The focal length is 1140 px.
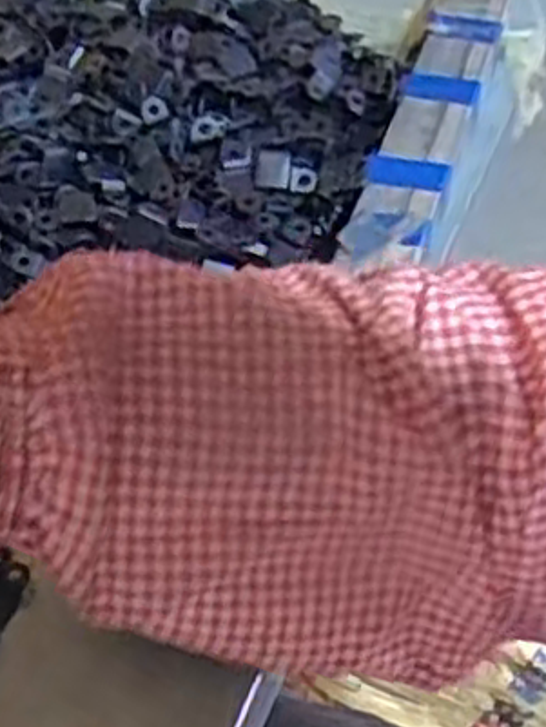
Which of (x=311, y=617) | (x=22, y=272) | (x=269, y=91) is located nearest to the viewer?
(x=311, y=617)

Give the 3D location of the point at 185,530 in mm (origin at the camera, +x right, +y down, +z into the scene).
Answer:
(-22, 43, 291)

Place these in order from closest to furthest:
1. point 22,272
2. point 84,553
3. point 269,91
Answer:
1. point 84,553
2. point 22,272
3. point 269,91

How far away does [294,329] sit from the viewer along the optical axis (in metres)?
0.297

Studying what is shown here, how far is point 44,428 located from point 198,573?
0.057 metres

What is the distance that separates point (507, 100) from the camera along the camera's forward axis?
50.7 cm

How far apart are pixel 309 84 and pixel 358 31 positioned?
68 millimetres

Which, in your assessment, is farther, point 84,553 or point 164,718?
point 164,718

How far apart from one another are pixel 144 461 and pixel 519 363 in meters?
0.104

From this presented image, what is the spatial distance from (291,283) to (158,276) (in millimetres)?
49

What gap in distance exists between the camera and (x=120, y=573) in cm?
28.6

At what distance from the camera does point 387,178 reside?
17.78 inches

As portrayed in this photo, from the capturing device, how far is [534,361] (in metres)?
0.306

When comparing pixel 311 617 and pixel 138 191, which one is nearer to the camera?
pixel 311 617

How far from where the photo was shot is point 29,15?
0.542 meters

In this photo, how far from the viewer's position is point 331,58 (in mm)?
513

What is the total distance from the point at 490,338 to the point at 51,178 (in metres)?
0.211

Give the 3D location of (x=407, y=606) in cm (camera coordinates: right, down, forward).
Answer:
(3.7, 6.8, 31.7)

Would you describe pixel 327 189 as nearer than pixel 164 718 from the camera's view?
No

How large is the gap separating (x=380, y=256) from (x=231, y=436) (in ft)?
0.512

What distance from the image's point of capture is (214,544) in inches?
11.54

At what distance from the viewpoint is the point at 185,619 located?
294 millimetres

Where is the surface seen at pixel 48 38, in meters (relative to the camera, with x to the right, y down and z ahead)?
(-0.102, -0.145, 0.522)
